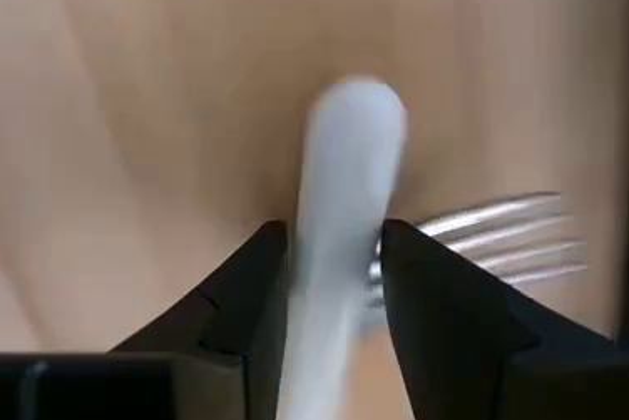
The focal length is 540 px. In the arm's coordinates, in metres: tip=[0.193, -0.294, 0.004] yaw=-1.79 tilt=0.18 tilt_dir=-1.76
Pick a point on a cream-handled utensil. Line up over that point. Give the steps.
Cream-handled utensil: at (342, 211)
Going straight down, the gripper lands at: (333, 226)
Gap right in the image: about 0.001 m
Gap up in the image: about 0.003 m
Image right, in the arm's axes = (cos(yaw), sin(yaw)) = (cos(-1.79), sin(-1.79)) = (-0.217, -0.976)
Image up, in the arm's axes = (-sin(yaw), cos(yaw)) = (0.976, -0.217)
Move = gap right * image right + gap up * image up = 0.001 * (-0.217, -0.976) + 0.003 * (0.976, -0.217) = (0.003, -0.002) m
New position = tip + move = (0.193, -0.294) + (0.003, -0.002) = (0.196, -0.296) m
Length of the move = sqrt(0.003^2 + (-0.002)^2) = 0.004 m
Already lined up (within 0.02 m)? 0.004 < 0.02, so yes
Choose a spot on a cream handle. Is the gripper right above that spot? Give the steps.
Cream handle: at (347, 178)
Going straight down, the gripper lands at: (333, 226)
Gap right in the image: about 0.002 m
Gap up in the image: about 0.012 m
Image right, in the arm's axes = (cos(yaw), sin(yaw)) = (cos(-1.79), sin(-1.79)) = (-0.217, -0.976)
Image up, in the arm's axes = (-sin(yaw), cos(yaw)) = (0.976, -0.217)
Move = gap right * image right + gap up * image up = 0.002 * (-0.217, -0.976) + 0.012 * (0.976, -0.217) = (0.011, -0.005) m
New position = tip + move = (0.193, -0.294) + (0.011, -0.005) = (0.204, -0.299) m
Length of the move = sqrt(0.011^2 + (-0.005)^2) = 0.012 m
Lined up (within 0.02 m)? 0.012 < 0.02, so yes
